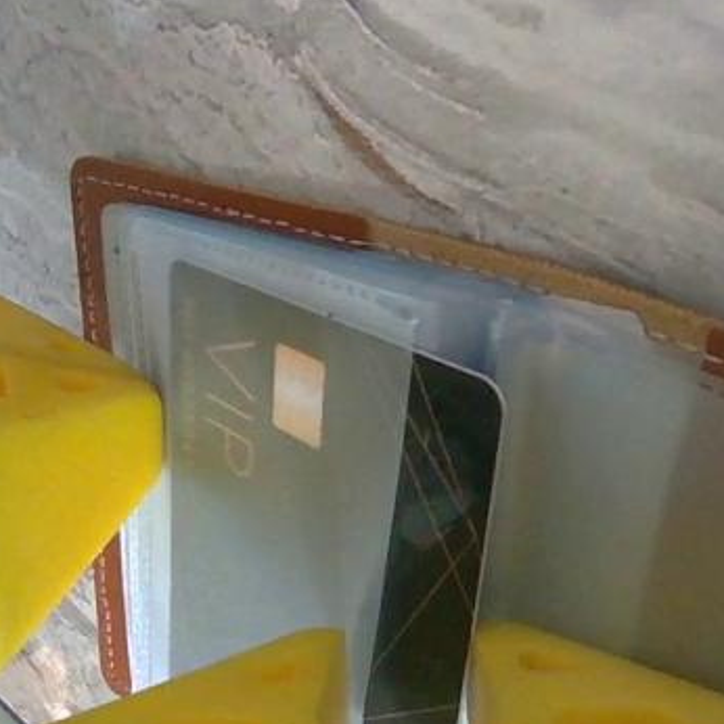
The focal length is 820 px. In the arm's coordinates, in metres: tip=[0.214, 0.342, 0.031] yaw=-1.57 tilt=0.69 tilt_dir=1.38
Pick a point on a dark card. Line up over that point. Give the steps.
Dark card: at (425, 540)
Where the gripper would land: (423, 648)
Gap right in the image ~ 0.000 m
Gap up in the image ~ 0.014 m
Image right, in the arm's axes = (cos(yaw), sin(yaw)) = (cos(-1.57), sin(-1.57)) = (0.001, -1.000)
Image up, in the arm's axes = (-sin(yaw), cos(yaw)) = (1.000, 0.001)
Move = gap right * image right + gap up * image up = 0.000 * (0.001, -1.000) + 0.014 * (1.000, 0.001) = (0.014, 0.000) m
Goal = tip + move = (0.214, 0.342) + (0.014, 0.000) = (0.228, 0.342) m
Length of the move = sqrt(0.014**2 + 0.000**2) = 0.014 m
Lined up before the move (within 0.02 m)? 0.014 < 0.02, so yes
